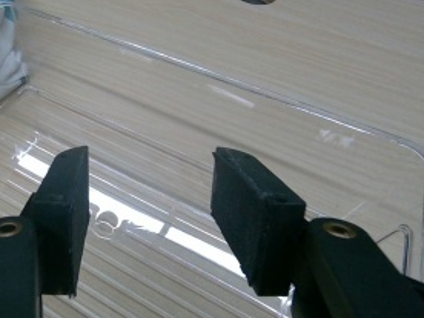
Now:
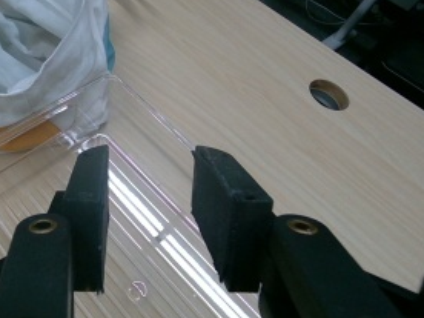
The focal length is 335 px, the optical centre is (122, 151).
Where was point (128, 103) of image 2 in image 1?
[49, 54]
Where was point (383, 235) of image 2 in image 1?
[353, 96]
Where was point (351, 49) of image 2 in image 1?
out of view
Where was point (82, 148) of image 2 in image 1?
[8, 107]
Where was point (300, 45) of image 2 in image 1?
out of view
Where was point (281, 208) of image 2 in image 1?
[241, 101]
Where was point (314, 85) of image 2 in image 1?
out of view
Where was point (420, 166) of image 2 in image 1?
[365, 28]
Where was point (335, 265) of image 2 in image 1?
on the gripper
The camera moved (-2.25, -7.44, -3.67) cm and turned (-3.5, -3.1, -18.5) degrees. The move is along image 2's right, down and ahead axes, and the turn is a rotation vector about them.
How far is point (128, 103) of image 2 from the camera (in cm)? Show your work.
Match in image 1: (49, 54)
Lens distortion: small
Corrected for the turn = (49, 54) rotated by (3.5, 3.1, 18.5) degrees = (104, 17)
Parallax in y = 17 - 103 = -86 px
Pixels from centre = 17 - 151 = -134 px
Depth = (focal length * move down - pixels from centre * move ahead) / parallax = (335 * (-7.44) - (-134) * (-3.67)) / (-86) = (-2492.4 - 491.78) / (-86) = -2984.18 / (-86) = 34.7 cm
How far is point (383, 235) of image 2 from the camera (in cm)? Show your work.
Match in image 1: (353, 96)
Lens distortion: small
Corrected for the turn = (353, 96) rotated by (3.5, 3.1, 18.5) degrees = (391, 156)
Parallax in y = 156 - 235 = -79 px
Pixels from centre = 156 - 151 = 5 px
Depth = (focal length * move down - pixels from centre * move ahead) / parallax = (335 * (-7.44) - 5 * (-3.67)) / (-79) = (-2492.4 - (-18.35)) / (-79) = -2474.05 / (-79) = 31.3 cm
